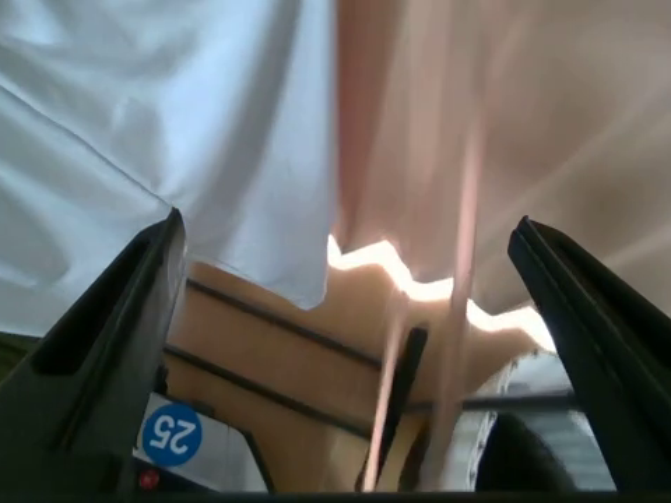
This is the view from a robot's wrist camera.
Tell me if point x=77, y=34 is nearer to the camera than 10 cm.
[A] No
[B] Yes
[A]

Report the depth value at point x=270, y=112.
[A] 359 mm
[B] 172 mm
[A]

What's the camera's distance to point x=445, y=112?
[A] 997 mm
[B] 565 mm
[B]

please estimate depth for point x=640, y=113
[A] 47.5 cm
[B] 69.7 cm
[A]

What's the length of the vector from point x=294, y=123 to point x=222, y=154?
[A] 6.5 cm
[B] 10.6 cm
[A]

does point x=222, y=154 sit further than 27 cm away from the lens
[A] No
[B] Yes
[B]

